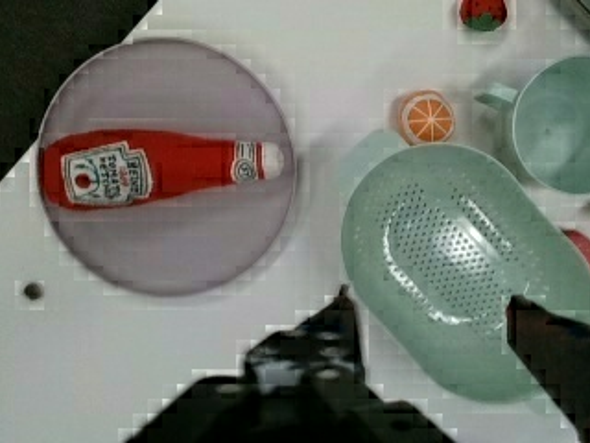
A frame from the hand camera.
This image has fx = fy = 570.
**Question:** i need the depth for point column 342, row 176
Roughly is fine.
**Answer:** Approximately 576mm

**Question:** I'd like the distance from the camera to point column 299, row 52. Roughly is fine.
**Answer:** Approximately 582mm

**Question:** I'd like the distance from the camera to point column 349, row 418. Roughly is fine.
**Answer:** Approximately 88mm

**Question:** Please compare point column 218, row 401 and point column 0, row 270 and say which is nearer to the camera.
**Answer:** Point column 218, row 401

**Question:** What's the distance to point column 23, row 185 from the camera position? Roughly is fine.
**Answer:** Approximately 592mm

**Question:** How far do you reckon point column 349, row 418 is from point column 342, row 176? Roughly is fine.
**Answer:** Approximately 495mm

**Question:** Check whether the distance from the camera to point column 144, row 346 exceeds 1000mm. (yes/no)
**Answer:** No

